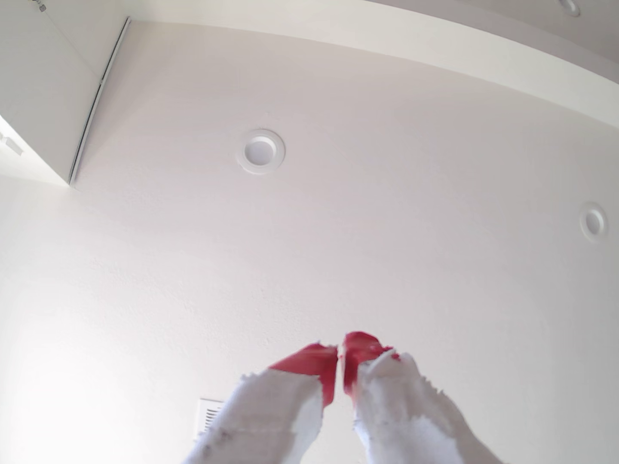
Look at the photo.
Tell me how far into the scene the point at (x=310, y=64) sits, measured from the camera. 88.2 cm
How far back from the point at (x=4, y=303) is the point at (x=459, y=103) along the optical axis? 13.5 cm
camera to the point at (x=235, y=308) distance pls 77.6 cm
